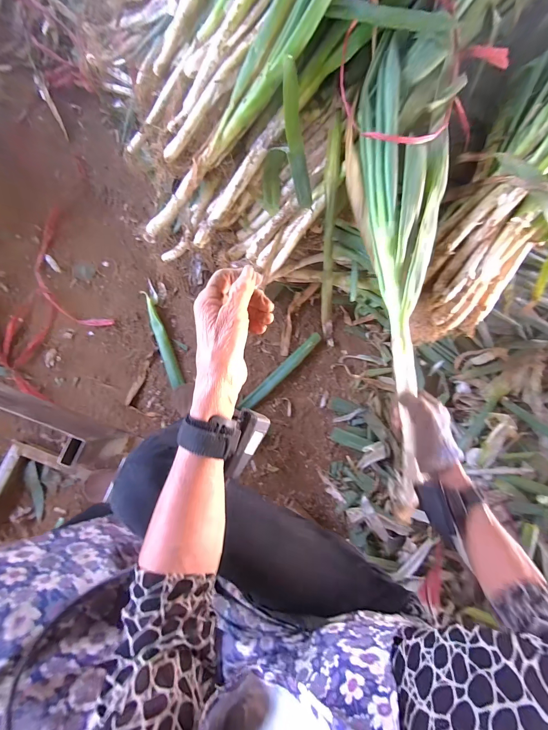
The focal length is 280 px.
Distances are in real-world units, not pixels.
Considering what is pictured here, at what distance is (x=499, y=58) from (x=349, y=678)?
2.681ft

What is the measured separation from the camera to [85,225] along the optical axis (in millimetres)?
729

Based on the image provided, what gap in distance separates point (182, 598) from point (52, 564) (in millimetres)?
200

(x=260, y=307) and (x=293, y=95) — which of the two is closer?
(x=260, y=307)

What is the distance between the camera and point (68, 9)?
711 mm

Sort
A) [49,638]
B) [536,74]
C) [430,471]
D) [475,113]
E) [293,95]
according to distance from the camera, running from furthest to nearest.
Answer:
[475,113] > [536,74] > [293,95] > [430,471] > [49,638]

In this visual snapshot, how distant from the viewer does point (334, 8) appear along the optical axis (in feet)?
1.45

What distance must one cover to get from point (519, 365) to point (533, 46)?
0.66m

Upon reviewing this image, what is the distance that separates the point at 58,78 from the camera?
71.2 cm

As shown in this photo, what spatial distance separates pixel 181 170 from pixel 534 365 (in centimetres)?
97.6

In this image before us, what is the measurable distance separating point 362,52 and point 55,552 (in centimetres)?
88.8

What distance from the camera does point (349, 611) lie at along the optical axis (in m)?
0.32

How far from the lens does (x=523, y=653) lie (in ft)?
0.53

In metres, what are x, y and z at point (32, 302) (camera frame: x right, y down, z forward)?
(-0.602, -0.155, 0.711)

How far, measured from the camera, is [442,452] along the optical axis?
40.5 centimetres

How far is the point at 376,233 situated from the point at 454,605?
2.601 ft

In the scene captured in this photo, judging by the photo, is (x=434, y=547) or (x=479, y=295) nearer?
(x=479, y=295)

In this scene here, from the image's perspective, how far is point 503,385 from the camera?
2.486ft

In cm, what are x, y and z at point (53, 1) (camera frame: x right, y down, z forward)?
(-55.0, -90.7, 70.9)

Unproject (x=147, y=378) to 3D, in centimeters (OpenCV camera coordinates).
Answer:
(-32.8, 3.4, 74.1)

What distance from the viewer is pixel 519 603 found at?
310 mm

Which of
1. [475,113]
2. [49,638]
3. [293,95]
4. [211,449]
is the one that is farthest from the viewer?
[475,113]
